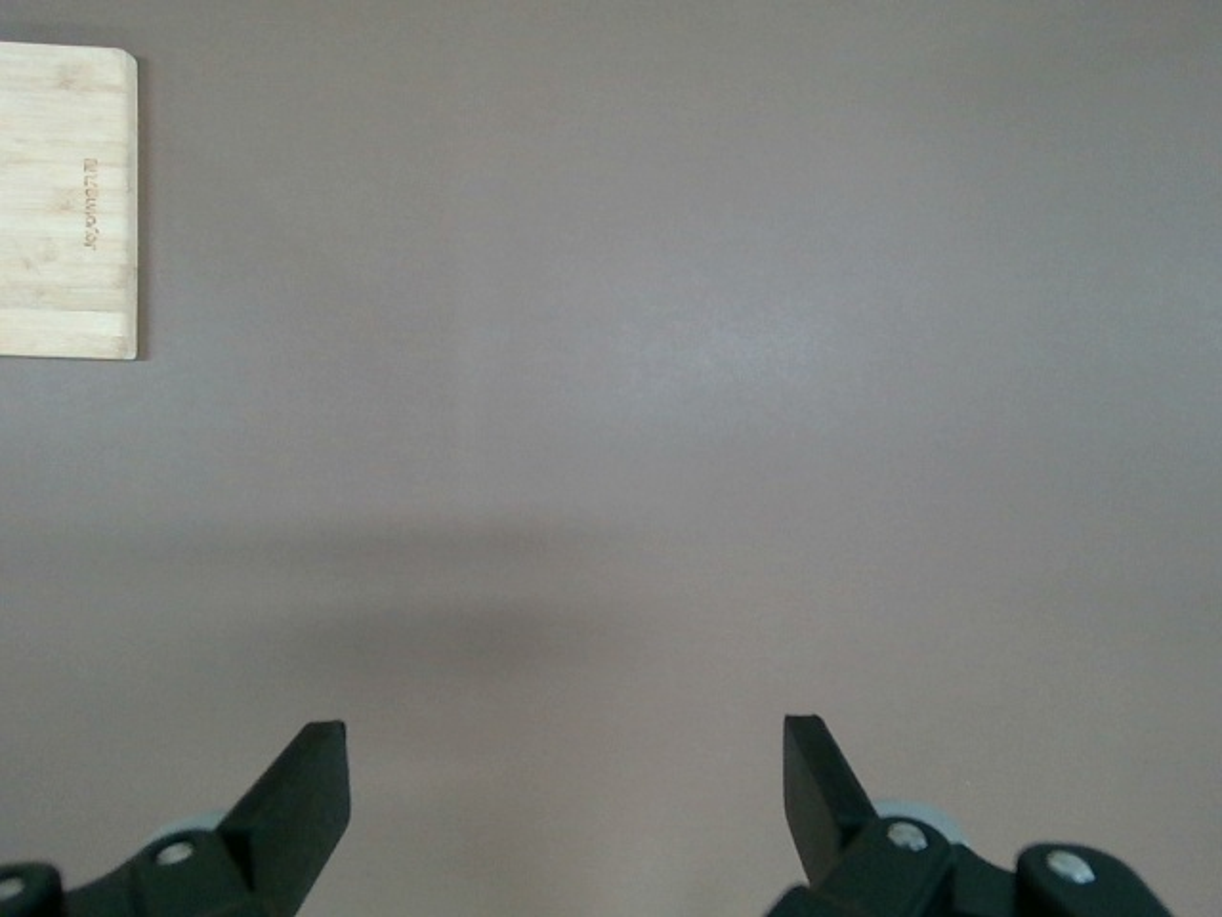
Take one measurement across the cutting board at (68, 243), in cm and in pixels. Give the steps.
True size ~ 23.5 cm
Edges: (68, 48), (68, 356)
Size in pixels = 356 - 48 = 308 px
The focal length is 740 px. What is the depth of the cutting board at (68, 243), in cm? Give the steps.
Distance from the camera = focal length * true size / size in pixels = 740 * 23.5 / 308 = 56.5 cm
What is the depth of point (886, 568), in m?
0.618
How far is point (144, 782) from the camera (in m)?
0.619
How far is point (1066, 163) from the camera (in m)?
0.599
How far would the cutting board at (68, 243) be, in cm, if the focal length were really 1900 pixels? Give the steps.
Distance from the camera = focal length * true size / size in pixels = 1900 * 23.5 / 308 = 145.0 cm
